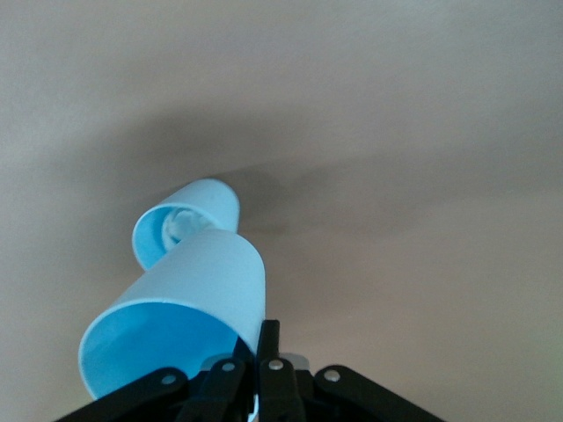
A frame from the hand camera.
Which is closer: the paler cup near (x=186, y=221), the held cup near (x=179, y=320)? Going with the held cup.
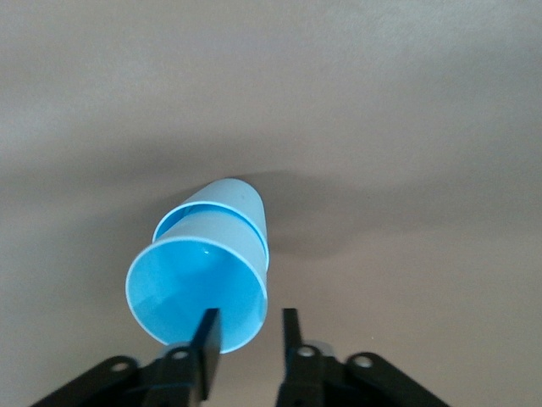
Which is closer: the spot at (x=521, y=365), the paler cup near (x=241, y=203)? Going with the paler cup near (x=241, y=203).
